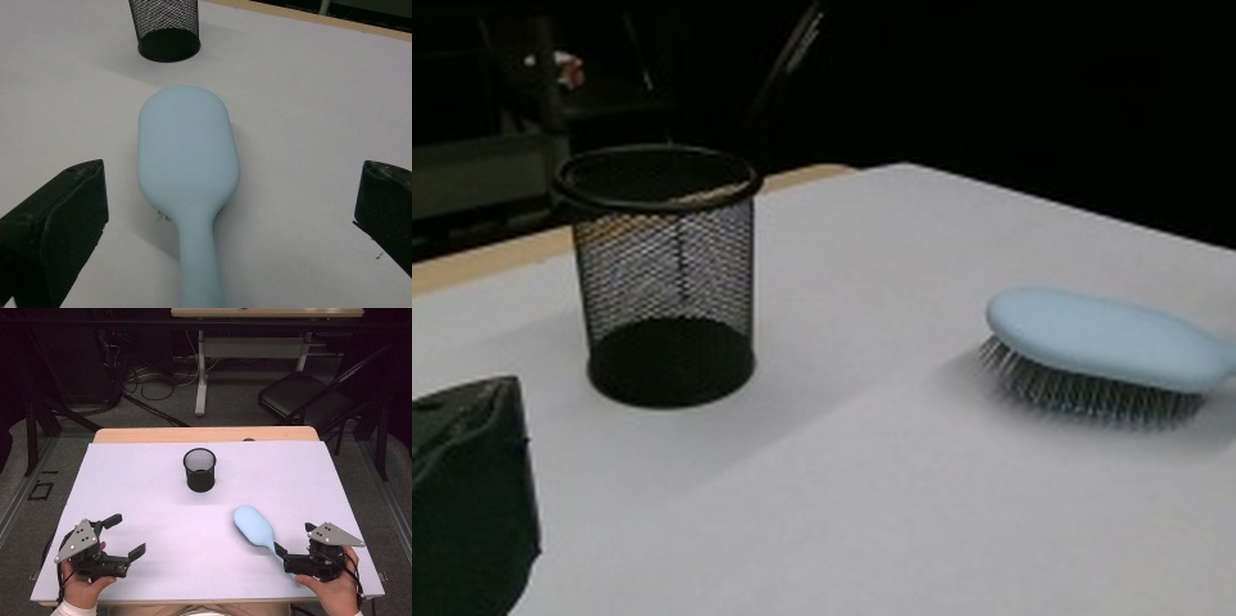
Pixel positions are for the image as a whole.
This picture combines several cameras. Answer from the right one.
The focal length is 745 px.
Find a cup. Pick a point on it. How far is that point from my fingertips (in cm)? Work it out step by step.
Where the fingertips would meet: pixel (908, 454), depth ≈ 11.4 cm
Cup: pixel (674, 275), depth ≈ 31.2 cm
Ahead = object depth − fingertip depth = 31.2 − 11.4 = 19.8 cm
Right of the fingertips ≈ -8.2 cm
Down from the fingertips ≈ -6.2 cm
Distance = √(ahead² + right² + down²) = √(19.8² + (-8.2)² + (-6.2)²) = 22.3 cm
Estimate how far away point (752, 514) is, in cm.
28.9
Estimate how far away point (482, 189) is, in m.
1.688
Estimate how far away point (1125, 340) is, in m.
0.344
